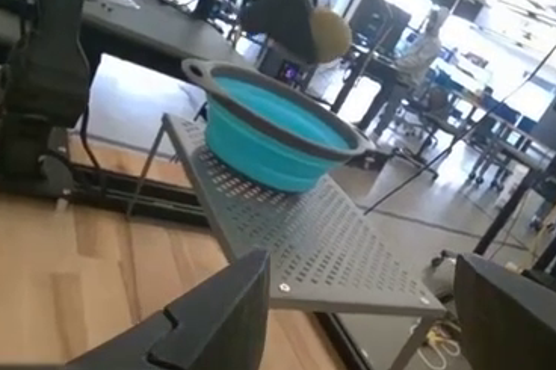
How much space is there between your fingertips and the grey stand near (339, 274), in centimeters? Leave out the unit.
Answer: 34.3
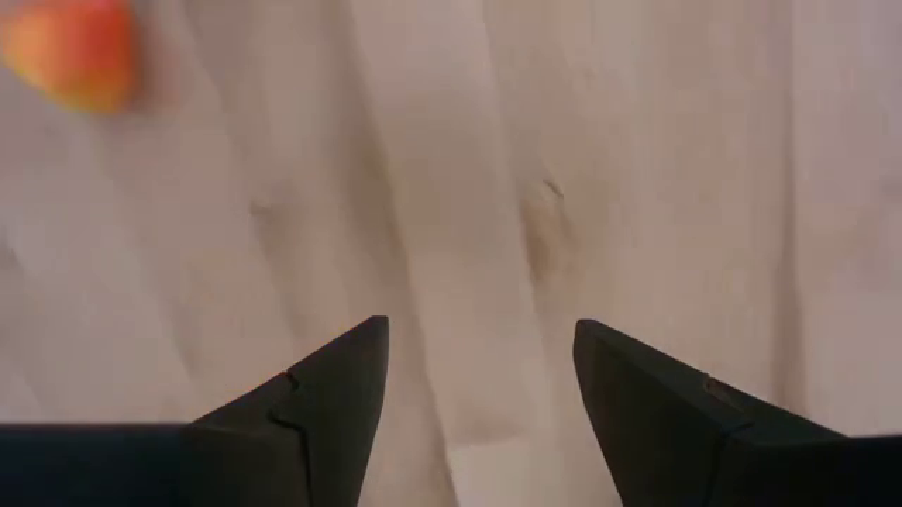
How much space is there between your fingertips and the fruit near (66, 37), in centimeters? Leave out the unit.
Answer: 14.2
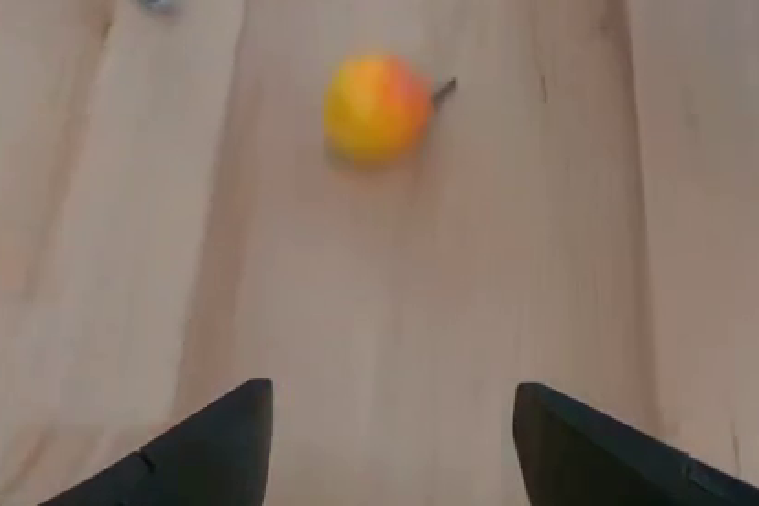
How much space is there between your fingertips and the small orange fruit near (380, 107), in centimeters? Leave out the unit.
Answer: 9.9
